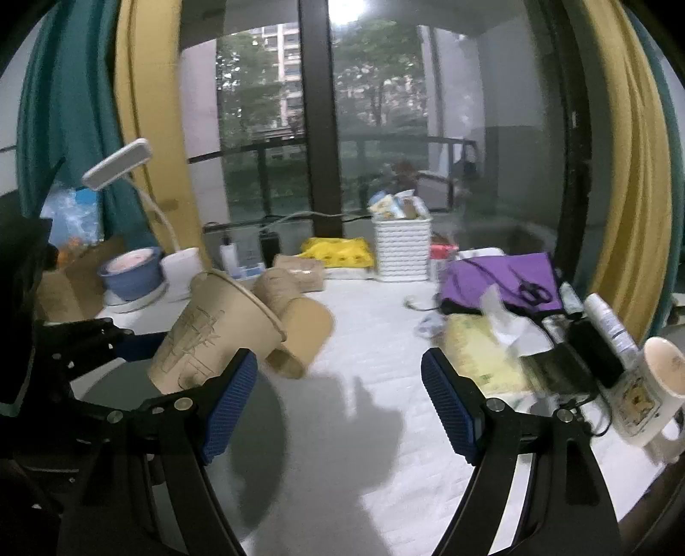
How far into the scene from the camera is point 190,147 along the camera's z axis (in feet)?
1.73

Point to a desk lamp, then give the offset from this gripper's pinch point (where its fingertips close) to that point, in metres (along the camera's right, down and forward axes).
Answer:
(124, 166), offset (-0.350, -0.221, 0.164)

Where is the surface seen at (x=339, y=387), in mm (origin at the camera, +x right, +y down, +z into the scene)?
(0, 115, 268)

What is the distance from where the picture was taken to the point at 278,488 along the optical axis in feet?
0.53

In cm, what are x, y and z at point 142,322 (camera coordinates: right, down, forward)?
(-37.1, 8.0, 39.5)

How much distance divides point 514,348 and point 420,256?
26.5 cm

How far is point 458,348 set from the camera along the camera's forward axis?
24.0 centimetres

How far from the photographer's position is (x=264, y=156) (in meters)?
0.57

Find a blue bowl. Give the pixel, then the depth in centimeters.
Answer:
(132,272), 40.8 centimeters

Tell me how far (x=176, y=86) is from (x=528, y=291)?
72.9 centimetres

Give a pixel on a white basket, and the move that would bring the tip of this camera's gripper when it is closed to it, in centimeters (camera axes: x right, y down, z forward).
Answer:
(403,247), offset (10.9, -9.2, 31.6)

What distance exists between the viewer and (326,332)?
12.16 inches

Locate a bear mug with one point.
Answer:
[650,389]

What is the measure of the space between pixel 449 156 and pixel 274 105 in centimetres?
45.4

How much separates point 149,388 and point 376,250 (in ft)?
1.37

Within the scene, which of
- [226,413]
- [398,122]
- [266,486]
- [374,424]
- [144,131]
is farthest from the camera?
[398,122]

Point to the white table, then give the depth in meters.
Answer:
(377, 333), 0.348 meters

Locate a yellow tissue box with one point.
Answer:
(483,350)

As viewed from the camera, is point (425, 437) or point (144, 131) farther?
point (144, 131)

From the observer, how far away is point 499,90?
0.50 metres

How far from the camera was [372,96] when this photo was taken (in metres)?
0.50

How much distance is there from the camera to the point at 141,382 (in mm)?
261

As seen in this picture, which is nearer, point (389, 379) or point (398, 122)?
point (389, 379)
